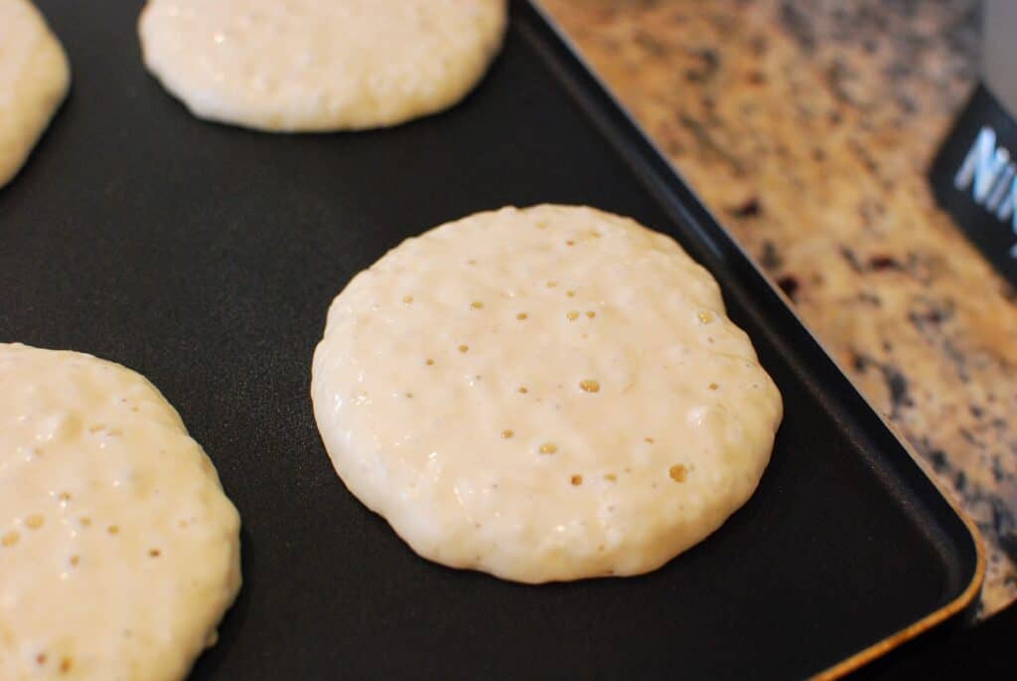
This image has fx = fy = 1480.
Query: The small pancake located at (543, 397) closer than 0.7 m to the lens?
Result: yes
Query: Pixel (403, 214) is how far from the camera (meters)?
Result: 0.379 m
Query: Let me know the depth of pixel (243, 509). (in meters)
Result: 0.322 m
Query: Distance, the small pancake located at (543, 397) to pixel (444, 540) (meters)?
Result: 0.040 m
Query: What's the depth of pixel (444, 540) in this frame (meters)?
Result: 0.311 m
